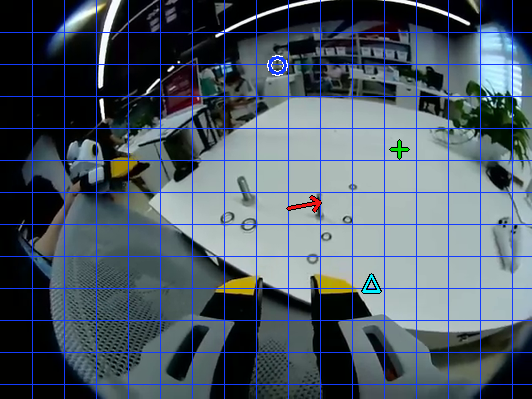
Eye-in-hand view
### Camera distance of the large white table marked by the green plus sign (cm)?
47.2

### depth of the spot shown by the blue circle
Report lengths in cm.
409.7

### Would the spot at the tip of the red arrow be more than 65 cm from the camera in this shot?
Nope

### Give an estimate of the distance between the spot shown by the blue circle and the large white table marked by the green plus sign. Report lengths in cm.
526.6

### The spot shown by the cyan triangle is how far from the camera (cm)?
22.7

